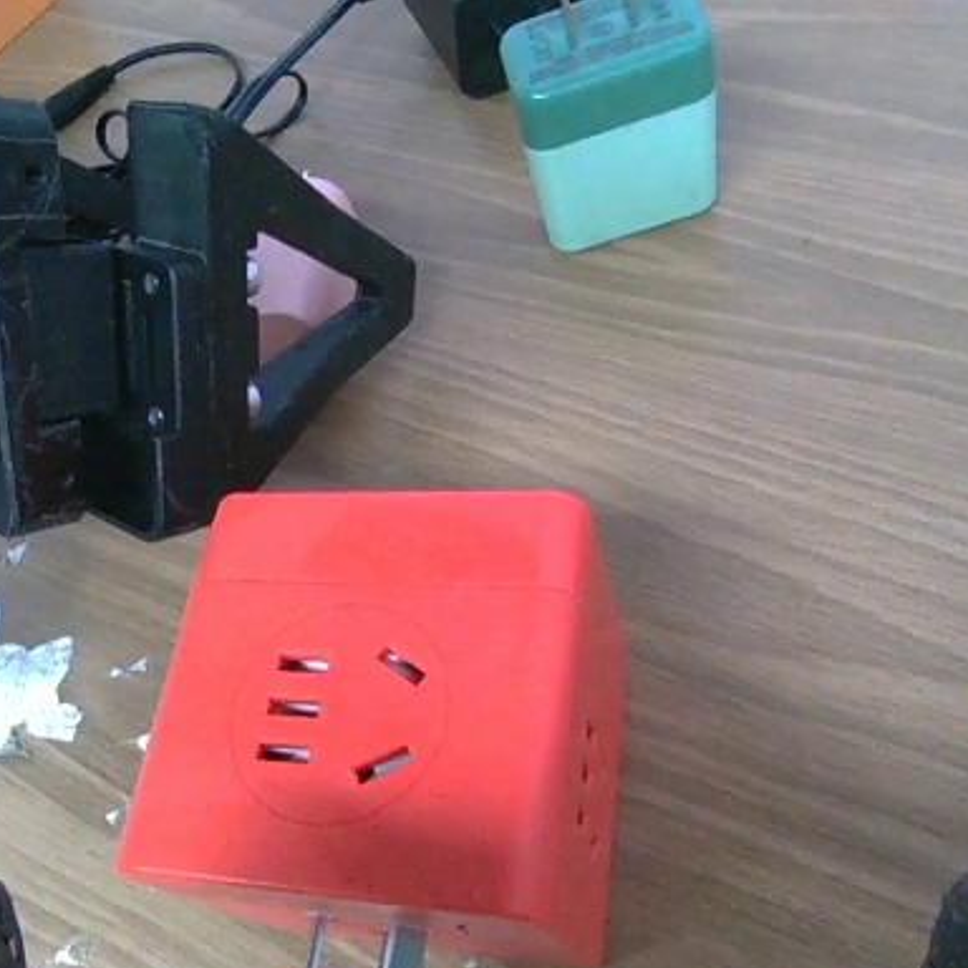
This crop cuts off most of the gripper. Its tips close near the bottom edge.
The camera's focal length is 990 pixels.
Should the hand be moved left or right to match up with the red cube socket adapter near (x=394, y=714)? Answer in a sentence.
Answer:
In this image, the red cube socket adapter near (x=394, y=714) sits on the gripper's left.
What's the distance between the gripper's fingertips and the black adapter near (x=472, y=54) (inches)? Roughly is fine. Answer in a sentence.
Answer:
From the end effector fingertips to the black adapter near (x=472, y=54) it is 9in.
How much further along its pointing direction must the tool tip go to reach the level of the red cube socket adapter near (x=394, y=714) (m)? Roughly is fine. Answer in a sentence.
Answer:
The axial distance from the jaws to the red cube socket adapter near (x=394, y=714) is 0.04m.
